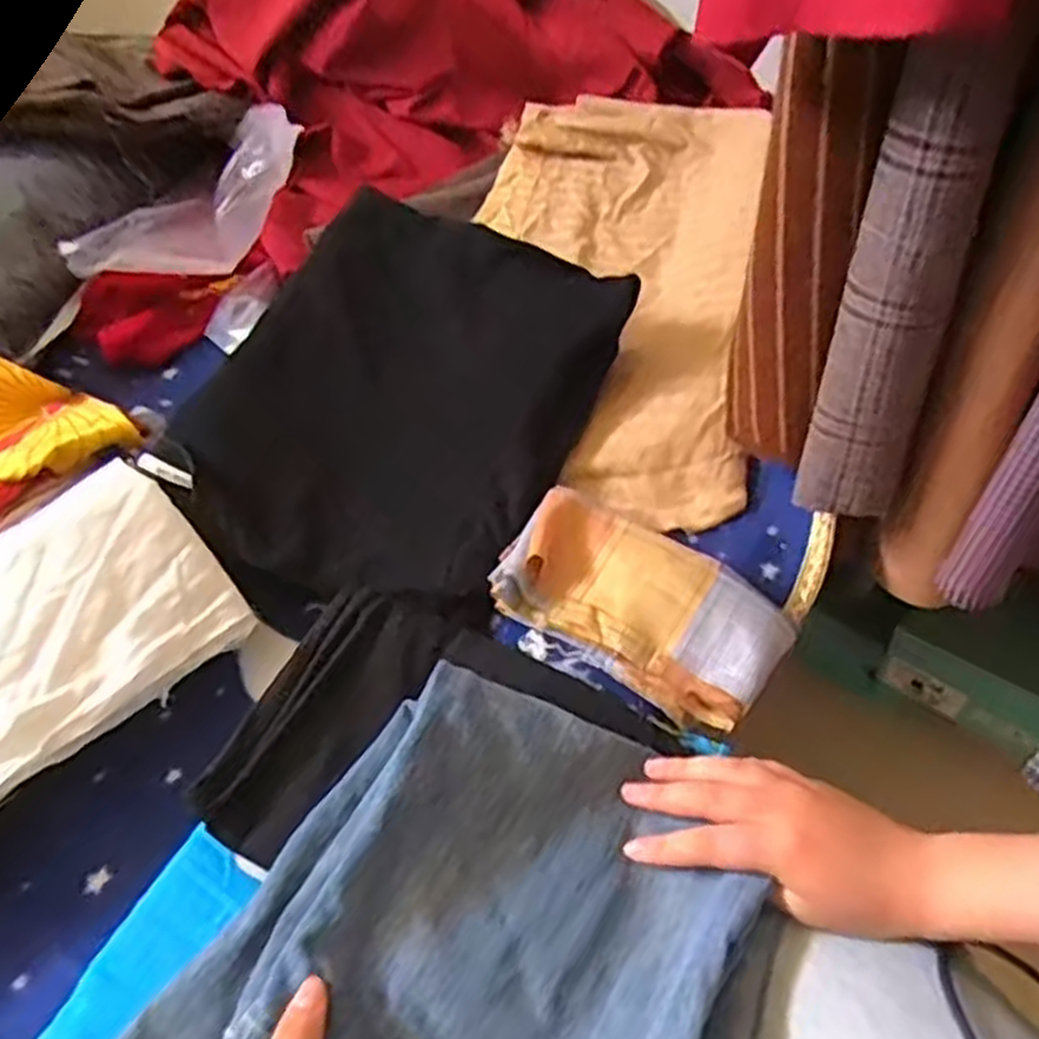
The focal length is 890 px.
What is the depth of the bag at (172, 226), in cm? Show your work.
Edges: (83, 280), (299, 126)
True span ≈ 23.9 cm
Span in pixels = sqrt((299 - 83)^2 + (280 - 126)^2) = 265 px
Distance from the camera = focal length * true span / span in pixels = 890 * 23.9 / 265 = 80.3 cm
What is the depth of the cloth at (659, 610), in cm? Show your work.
Edges: (520, 533), (764, 689)
True span ≈ 18.3 cm
Span in pixels = sqrt((764 - 520)^2 + (689 - 533)^2) = 290 px
Distance from the camera = focal length * true span / span in pixels = 890 * 18.3 / 290 = 56.2 cm
